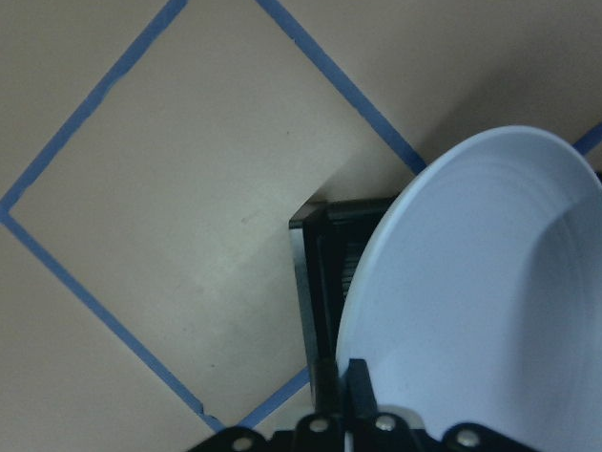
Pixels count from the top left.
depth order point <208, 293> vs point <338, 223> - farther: Point <208, 293>.
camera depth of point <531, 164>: 21.4 cm.
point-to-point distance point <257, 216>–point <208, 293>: 7.2 cm.
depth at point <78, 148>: 32.9 cm.
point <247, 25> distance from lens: 29.5 cm.
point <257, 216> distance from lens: 32.1 cm.
